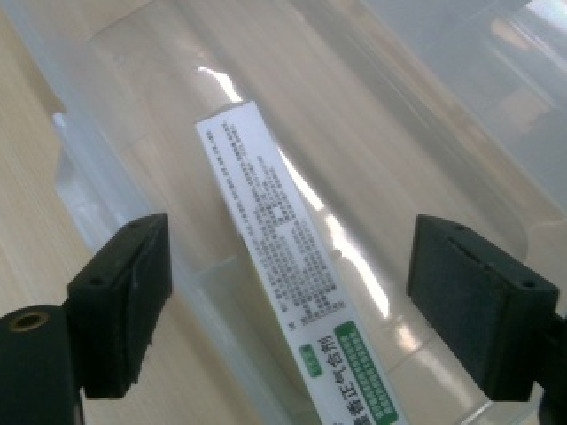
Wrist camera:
Operator: Identify the one closer to the camera: point (495, 57) or the carton at (296, 293).
Robot: the carton at (296, 293)
Operator: Identify the one closer to the camera: point (349, 399) or point (332, 80).
Robot: point (349, 399)
Operator: So how far is the carton at (296, 293) from point (422, 23)? Roughly is fine.
Robot: 9 inches
Operator: Please determine how far apart point (449, 59) and point (512, 250) are. Roughly is fine.
Robot: 5 inches
